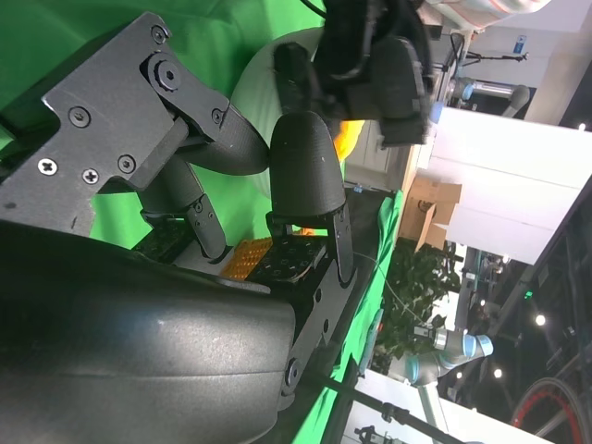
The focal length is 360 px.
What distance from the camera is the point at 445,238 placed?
2.711 meters

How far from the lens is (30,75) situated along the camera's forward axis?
0.632 feet

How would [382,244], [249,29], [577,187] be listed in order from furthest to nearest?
[577,187], [382,244], [249,29]

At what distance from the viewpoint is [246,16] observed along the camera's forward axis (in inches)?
13.91

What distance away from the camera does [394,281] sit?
15.178ft

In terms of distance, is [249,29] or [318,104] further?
[249,29]

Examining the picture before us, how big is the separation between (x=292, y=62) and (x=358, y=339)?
1217 mm

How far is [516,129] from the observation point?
2.198 meters

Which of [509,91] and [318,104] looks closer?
[318,104]

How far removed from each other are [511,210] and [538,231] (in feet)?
0.867

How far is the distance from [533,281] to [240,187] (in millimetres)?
5503

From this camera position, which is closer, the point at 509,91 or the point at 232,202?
the point at 232,202

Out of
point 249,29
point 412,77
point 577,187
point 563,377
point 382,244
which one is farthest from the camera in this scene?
point 563,377

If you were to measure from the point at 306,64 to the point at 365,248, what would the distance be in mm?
1053

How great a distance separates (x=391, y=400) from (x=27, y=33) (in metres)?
1.940

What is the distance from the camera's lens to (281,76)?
25.4 centimetres

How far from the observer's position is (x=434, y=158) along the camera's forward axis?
2.533 metres

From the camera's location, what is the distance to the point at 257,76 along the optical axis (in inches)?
12.66

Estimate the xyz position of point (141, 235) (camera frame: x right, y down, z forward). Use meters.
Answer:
(-0.131, 0.012, 0.298)

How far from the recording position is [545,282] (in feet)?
15.534

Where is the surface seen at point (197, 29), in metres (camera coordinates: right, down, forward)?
(-0.085, -0.159, 0.295)

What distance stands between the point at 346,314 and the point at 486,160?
1.839 meters

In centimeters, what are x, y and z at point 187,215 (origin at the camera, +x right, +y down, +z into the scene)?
(-5.6, -0.3, 17.7)
